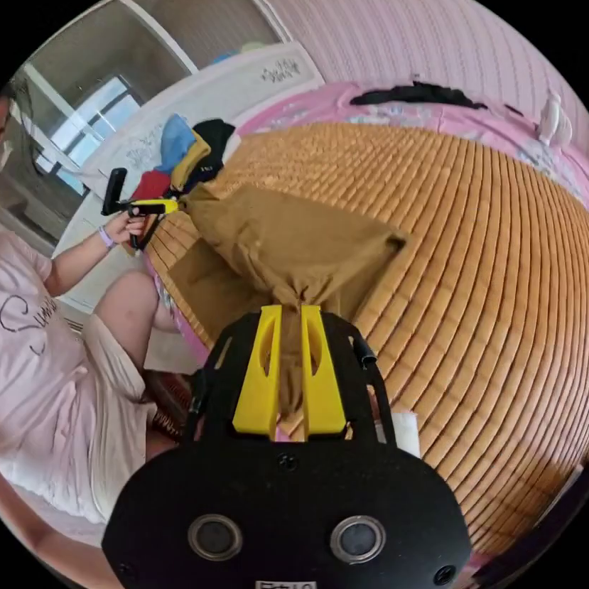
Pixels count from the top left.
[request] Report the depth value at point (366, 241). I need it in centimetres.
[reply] around 31.5 centimetres
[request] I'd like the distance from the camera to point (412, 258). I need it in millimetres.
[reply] around 276 millimetres
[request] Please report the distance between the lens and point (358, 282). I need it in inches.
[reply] around 11.5 inches
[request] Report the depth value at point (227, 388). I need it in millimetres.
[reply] around 67 millimetres
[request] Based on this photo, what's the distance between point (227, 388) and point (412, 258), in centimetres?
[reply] around 30.8 centimetres
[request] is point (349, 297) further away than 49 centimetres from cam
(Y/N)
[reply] N
